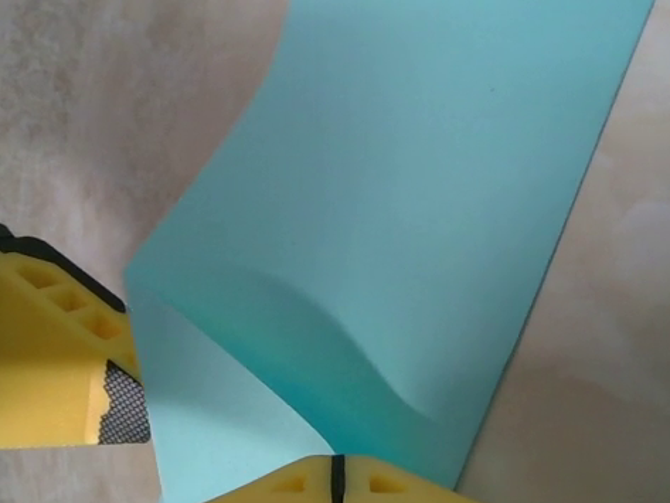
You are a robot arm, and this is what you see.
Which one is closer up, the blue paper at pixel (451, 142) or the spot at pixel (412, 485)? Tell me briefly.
I'd say the spot at pixel (412, 485).
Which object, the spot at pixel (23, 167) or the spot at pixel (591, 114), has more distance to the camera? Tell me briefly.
That's the spot at pixel (23, 167).
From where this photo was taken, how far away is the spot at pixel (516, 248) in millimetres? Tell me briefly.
Estimated at 94 millimetres.
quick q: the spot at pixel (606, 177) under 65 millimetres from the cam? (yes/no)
no
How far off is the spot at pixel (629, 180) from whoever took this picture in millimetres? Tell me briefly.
Around 82 millimetres.
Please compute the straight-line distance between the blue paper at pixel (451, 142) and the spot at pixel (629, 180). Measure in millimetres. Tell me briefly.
34 millimetres or so.
